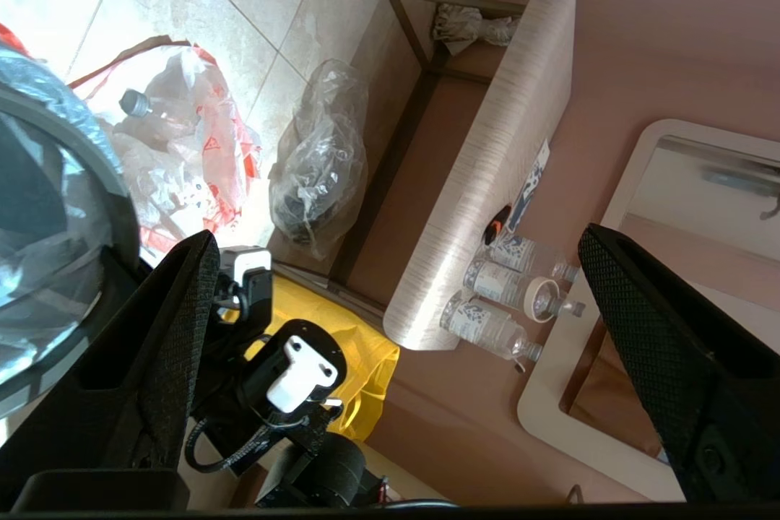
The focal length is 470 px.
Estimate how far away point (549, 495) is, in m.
0.98
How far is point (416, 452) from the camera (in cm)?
109.3
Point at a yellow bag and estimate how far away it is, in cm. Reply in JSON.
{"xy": [372, 352], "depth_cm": 82.8}
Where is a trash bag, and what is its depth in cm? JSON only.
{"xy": [317, 188], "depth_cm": 85.3}
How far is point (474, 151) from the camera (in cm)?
77.1
